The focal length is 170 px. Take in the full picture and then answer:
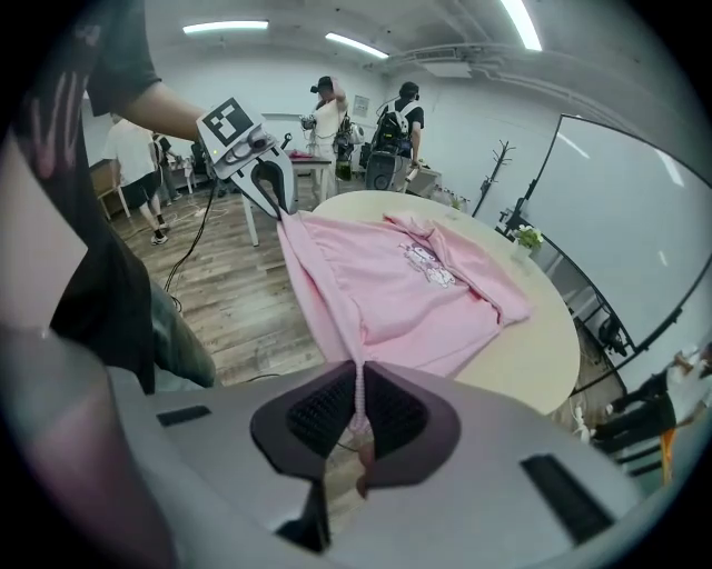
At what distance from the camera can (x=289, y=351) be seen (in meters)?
0.86

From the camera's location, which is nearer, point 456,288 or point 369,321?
point 369,321

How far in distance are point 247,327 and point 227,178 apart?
98.4cm

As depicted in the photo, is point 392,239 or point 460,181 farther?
point 460,181

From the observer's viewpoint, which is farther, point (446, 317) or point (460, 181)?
point (460, 181)

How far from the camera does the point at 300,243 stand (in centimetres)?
22.5

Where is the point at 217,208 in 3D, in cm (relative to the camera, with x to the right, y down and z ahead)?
(-214.4, -114.6, 188.0)

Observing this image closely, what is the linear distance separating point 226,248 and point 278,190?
5.351 ft

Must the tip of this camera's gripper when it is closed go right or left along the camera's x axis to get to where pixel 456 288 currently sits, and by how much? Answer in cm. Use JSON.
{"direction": "right", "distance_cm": 18.4}

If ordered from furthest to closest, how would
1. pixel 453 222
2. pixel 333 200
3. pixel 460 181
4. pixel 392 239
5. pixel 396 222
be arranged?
pixel 460 181, pixel 453 222, pixel 333 200, pixel 396 222, pixel 392 239

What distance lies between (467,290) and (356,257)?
0.736 ft

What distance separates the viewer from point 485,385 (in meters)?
0.18

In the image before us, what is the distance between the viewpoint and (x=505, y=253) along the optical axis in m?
0.55

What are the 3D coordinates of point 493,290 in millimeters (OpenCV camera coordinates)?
(274, 11, 296)

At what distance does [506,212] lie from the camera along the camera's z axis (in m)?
2.00

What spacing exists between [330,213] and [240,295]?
3.338 ft

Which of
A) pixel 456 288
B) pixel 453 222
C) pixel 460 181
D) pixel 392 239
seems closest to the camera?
pixel 456 288

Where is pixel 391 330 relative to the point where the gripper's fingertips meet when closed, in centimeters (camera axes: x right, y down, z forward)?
(4.3, 0.4, 9.8)

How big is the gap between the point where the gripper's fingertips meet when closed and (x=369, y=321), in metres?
0.10

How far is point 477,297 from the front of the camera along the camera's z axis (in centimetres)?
28.5

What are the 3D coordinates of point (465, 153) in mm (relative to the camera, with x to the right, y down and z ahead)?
(1942, -2481, 2348)

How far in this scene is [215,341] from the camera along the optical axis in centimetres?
78.3

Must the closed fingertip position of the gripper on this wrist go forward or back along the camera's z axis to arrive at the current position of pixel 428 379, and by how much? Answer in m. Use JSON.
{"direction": "back", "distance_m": 0.028}

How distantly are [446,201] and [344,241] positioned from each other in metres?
3.40

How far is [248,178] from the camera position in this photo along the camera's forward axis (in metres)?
0.19

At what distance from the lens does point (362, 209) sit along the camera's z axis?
0.52 metres

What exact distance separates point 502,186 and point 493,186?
0.16 metres
